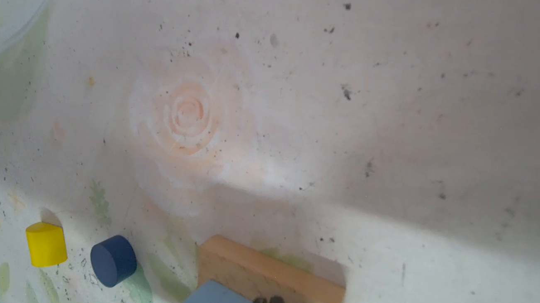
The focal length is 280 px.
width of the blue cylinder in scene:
3 cm
